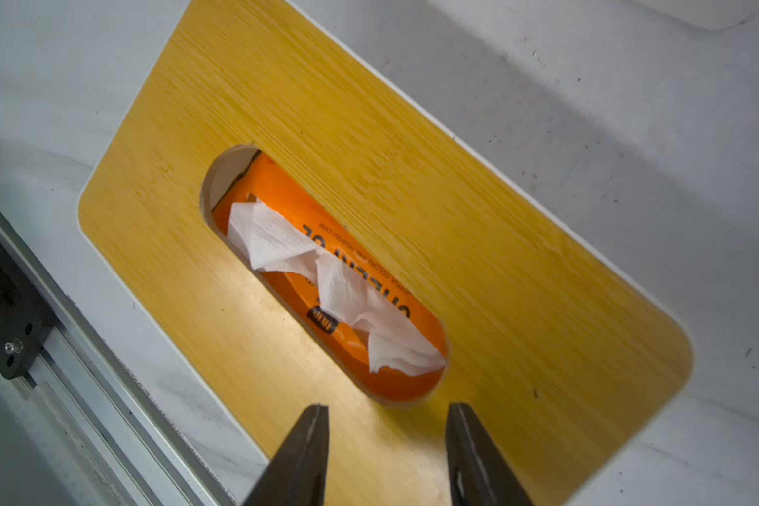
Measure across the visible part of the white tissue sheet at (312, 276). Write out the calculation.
True span ~ 9.6 cm
Edges: (232, 207), (423, 373)
Span in pixels = sqrt((423 - 232)**2 + (373 - 207)**2) = 253 px
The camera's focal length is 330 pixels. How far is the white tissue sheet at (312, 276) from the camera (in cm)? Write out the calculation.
Depth = focal length * true span / span in pixels = 330 * 9.6 / 253 = 12.5 cm
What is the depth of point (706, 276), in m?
0.169
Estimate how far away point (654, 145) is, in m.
0.176
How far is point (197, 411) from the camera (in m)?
0.247
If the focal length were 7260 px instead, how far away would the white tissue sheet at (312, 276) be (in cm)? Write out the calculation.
Depth = focal length * true span / span in pixels = 7260 * 9.6 / 253 = 275.5 cm
